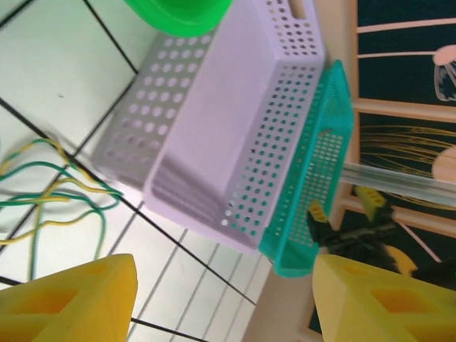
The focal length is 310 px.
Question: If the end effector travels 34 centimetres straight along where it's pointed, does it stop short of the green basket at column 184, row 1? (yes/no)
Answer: no

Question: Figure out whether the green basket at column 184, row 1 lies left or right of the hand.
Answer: left

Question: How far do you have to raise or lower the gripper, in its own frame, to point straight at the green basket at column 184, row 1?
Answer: up 7.4 centimetres

